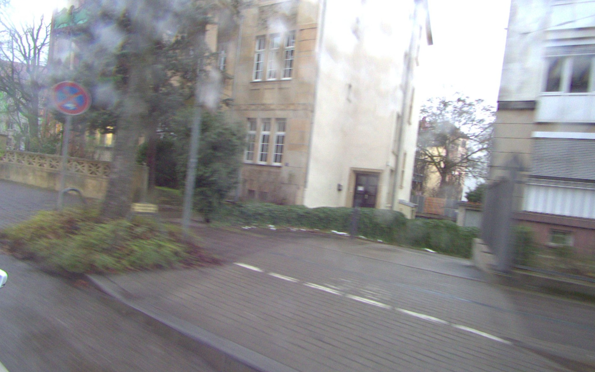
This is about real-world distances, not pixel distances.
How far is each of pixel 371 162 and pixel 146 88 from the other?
15.1m

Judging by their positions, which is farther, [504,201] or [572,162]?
[572,162]

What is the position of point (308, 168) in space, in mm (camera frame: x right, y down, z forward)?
(526, -802, 14743)

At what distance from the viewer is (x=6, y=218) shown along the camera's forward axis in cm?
736

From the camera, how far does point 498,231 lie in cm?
708

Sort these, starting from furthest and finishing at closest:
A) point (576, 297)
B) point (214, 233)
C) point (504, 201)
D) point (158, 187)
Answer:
1. point (158, 187)
2. point (214, 233)
3. point (504, 201)
4. point (576, 297)

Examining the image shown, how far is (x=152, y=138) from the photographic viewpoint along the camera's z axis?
458 inches

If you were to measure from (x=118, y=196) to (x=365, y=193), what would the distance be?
1586cm

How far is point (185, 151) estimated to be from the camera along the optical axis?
8.91 metres

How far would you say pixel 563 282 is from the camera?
5.40m

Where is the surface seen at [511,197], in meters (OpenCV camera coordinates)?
(4.03, 0.21, 5.82)

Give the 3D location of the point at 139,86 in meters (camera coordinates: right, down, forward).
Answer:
(-2.80, -1.70, 5.60)

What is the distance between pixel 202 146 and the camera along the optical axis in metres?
8.22

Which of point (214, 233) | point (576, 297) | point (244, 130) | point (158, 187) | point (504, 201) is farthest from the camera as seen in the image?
point (158, 187)

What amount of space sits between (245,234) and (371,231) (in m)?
6.69

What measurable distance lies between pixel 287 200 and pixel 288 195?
0.84 feet

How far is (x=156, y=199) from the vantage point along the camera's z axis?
10987 millimetres

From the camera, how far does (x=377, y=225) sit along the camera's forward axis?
43.4 ft

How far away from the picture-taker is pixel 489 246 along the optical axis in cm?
824

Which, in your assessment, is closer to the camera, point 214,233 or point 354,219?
point 214,233

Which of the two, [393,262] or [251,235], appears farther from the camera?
[251,235]

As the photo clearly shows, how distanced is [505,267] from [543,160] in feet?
22.2

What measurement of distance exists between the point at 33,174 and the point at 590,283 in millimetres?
18698
